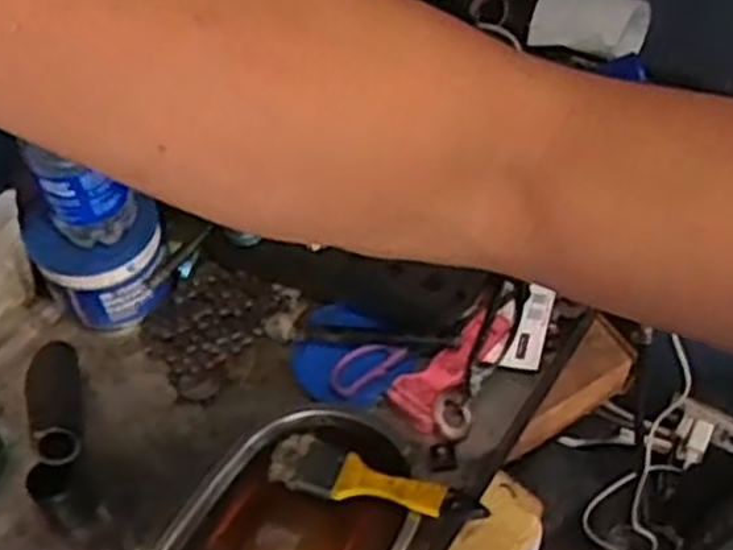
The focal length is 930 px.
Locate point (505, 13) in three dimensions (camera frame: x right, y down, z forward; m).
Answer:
(0.152, -0.285, 1.001)

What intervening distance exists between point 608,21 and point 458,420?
44.6cm

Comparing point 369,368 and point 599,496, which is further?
point 599,496

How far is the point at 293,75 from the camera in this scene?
0.25 meters

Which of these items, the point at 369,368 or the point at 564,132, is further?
the point at 369,368

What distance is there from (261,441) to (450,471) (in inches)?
5.71

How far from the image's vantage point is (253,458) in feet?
2.36

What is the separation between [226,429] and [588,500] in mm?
660

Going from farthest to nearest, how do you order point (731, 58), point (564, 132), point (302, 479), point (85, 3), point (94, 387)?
point (731, 58)
point (94, 387)
point (302, 479)
point (564, 132)
point (85, 3)

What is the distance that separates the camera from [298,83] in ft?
0.82

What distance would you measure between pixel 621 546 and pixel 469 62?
1.00 m

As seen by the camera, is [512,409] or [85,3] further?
[512,409]

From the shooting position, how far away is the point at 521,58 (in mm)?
293

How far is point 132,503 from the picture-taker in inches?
28.13

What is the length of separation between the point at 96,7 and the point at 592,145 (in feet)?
0.47

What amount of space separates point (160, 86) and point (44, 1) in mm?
33

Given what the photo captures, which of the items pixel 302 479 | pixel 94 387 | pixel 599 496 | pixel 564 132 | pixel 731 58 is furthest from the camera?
pixel 599 496

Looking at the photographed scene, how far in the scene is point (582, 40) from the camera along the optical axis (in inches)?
36.43

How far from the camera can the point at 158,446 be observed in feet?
2.47

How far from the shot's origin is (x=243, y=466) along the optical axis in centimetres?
70.2

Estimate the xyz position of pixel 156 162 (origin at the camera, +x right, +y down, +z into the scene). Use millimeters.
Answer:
(-56, -30, 256)

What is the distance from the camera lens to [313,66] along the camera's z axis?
0.25 metres

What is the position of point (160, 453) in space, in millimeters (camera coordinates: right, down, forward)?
(-161, 140, 750)
